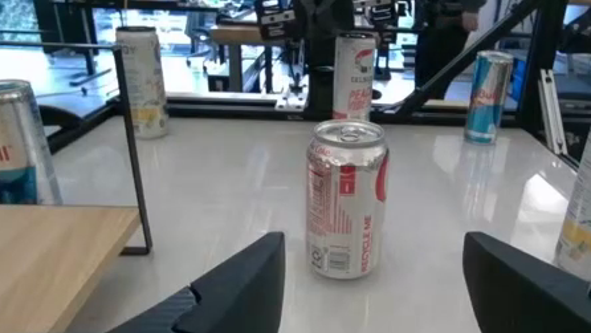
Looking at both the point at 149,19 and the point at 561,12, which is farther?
the point at 149,19

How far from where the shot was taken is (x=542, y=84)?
2.237 feet

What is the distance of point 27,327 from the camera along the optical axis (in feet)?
0.78

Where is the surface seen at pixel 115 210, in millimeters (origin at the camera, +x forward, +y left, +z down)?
(373, 149, 37)

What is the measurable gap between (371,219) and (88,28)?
4.04m

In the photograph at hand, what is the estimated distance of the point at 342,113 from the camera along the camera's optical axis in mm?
636

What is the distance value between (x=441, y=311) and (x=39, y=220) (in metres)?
0.32

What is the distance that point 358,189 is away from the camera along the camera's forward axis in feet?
1.03

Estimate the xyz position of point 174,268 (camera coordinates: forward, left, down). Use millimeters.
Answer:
(370, 101, 86)

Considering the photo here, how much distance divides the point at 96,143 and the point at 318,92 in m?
0.35

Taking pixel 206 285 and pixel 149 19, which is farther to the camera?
pixel 149 19

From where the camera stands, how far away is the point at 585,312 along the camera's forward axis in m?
0.06

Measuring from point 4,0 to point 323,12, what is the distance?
176.01 inches

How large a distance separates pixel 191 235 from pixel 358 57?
334 mm

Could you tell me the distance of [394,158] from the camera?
0.60 metres

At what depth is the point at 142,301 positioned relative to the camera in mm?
333

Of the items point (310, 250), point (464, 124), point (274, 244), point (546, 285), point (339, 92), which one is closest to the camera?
point (546, 285)

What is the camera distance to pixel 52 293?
0.879 feet

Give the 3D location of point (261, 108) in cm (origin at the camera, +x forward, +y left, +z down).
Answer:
(76.8, 5.8, -10.2)

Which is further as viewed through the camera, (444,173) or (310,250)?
(444,173)

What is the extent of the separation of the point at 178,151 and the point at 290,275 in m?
0.32

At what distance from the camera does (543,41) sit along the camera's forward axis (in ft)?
2.22

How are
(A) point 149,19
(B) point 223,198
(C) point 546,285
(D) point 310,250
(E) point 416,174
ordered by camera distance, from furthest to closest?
(A) point 149,19, (E) point 416,174, (B) point 223,198, (D) point 310,250, (C) point 546,285
